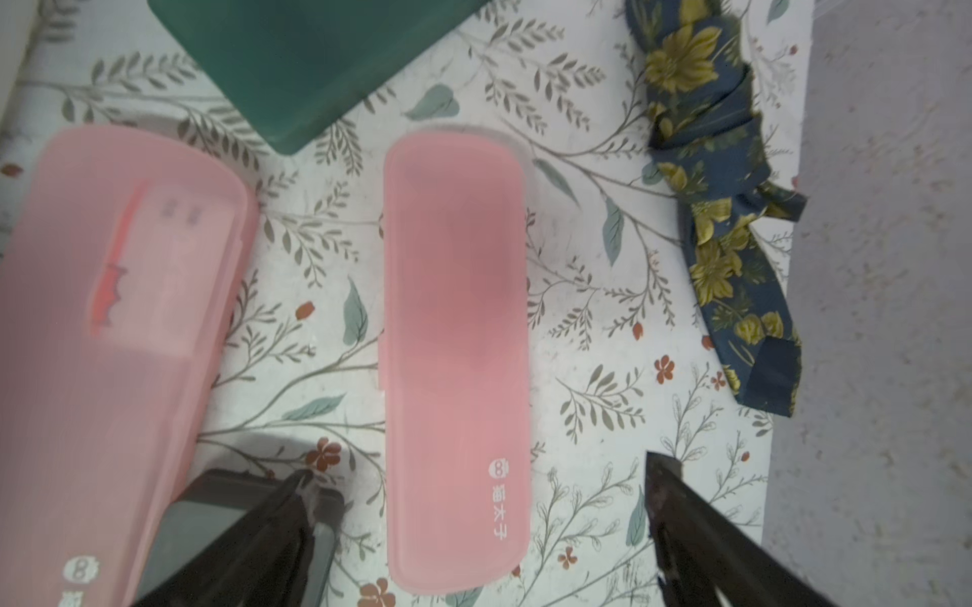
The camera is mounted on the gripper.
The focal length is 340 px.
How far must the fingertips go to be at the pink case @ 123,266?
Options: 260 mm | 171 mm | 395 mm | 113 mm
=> 171 mm
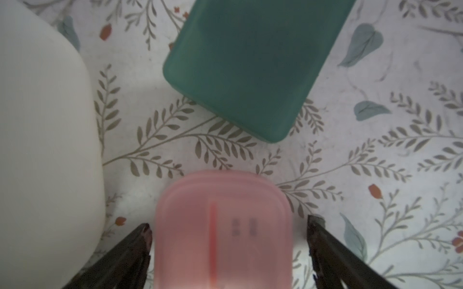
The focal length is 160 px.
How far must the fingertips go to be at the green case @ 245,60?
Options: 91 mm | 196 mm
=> 91 mm
